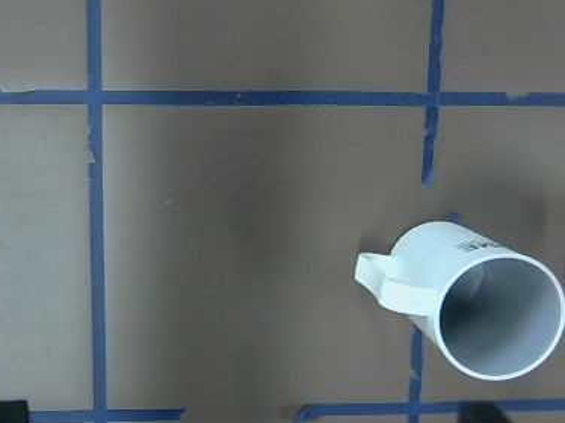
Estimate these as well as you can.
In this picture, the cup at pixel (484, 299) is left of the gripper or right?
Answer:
right
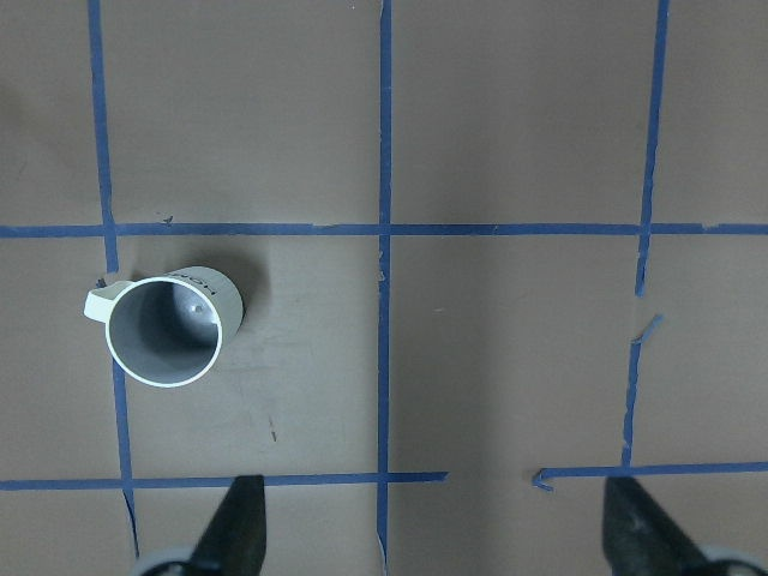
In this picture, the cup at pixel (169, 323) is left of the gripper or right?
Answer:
left
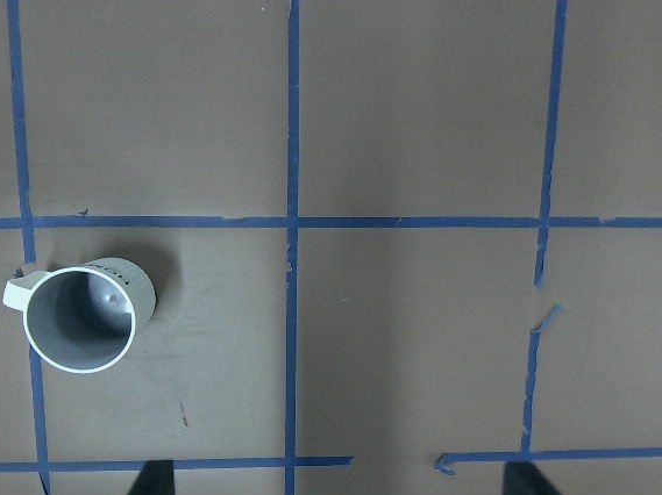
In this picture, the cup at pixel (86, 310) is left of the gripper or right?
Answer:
left
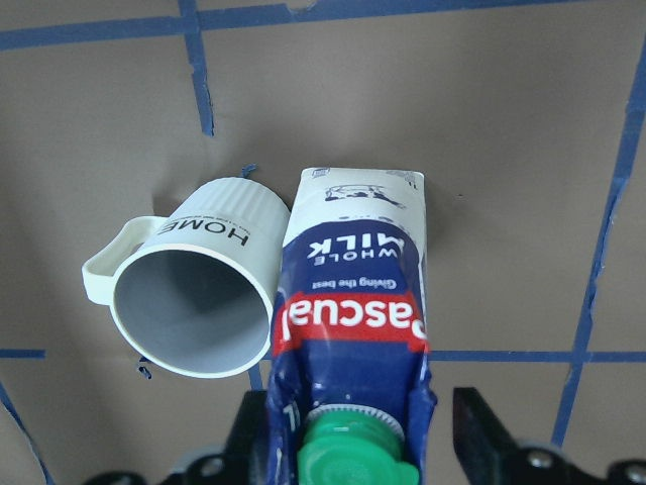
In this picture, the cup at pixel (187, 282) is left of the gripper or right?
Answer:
left
